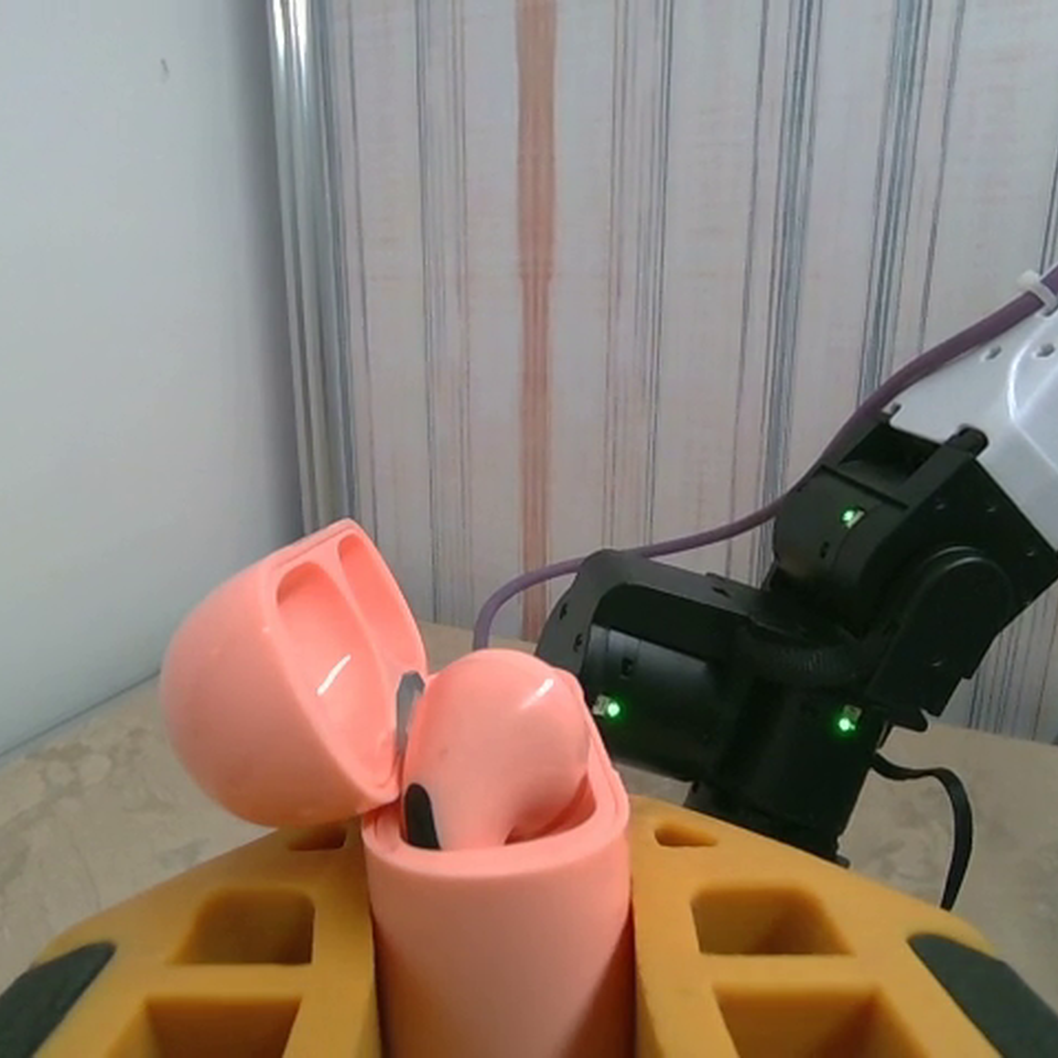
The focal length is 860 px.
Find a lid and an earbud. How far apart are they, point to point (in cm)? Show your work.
Lid: pixel (287, 666), depth ≈ 6.5 cm
Earbud: pixel (497, 739), depth ≈ 6.7 cm
Offset in the image plane ≈ 1.7 cm
Depth offset = 6.7 − 6.5 = 0.2 cm
Distance = √(offset in the image plane² + depth offset²) = √(1.7² + 0.2²) = 1.7 cm
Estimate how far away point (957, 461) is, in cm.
26.9
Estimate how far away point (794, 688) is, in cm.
29.3
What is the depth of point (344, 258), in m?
0.885
